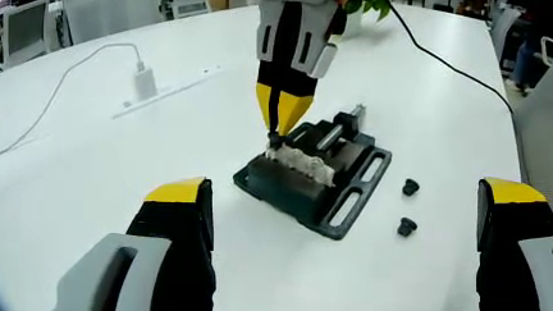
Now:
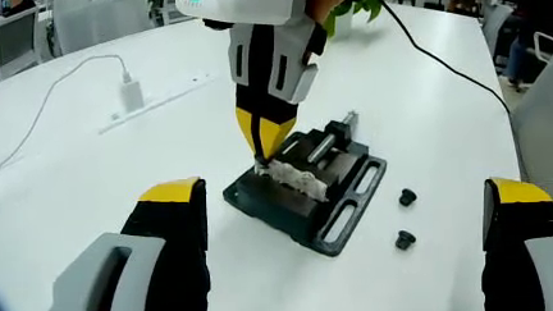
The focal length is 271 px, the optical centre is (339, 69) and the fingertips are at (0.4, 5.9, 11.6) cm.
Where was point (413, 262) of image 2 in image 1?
[414, 249]
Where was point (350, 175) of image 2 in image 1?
[356, 164]
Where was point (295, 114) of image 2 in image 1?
[313, 90]
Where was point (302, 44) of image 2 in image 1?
[326, 21]
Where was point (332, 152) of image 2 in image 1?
[339, 142]
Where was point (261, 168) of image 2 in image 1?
[272, 153]
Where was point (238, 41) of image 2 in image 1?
[267, 22]
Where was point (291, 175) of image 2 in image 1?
[300, 160]
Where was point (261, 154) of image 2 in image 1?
[276, 131]
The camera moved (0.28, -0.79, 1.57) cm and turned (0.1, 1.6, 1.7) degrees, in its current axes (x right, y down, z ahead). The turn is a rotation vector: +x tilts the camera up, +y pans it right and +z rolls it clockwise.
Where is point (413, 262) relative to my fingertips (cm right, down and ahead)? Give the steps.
In image 1: (414, 249)
Lens distortion: too large to triangulate
Depth by eye ≈ 19.5 cm
Right of the camera ≈ 6.9 cm
Down from the camera ≈ 17.7 cm
From the fingertips = (right, down, depth) - fingertips = (6.9, 17.7, 19.5) - (0.4, 5.9, 11.6) = (6.5, 11.8, 7.9) cm
Between the fingers? no
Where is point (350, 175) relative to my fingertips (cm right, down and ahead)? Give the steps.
In image 1: (356, 164)
Lens distortion: too large to triangulate
Depth by eye ≈ 28.1 cm
Right of the camera ≈ 1.2 cm
Down from the camera ≈ 11.7 cm
From the fingertips = (right, down, depth) - fingertips = (1.2, 11.7, 28.1) - (0.4, 5.9, 11.6) = (0.8, 5.8, 16.5) cm
Between the fingers? no
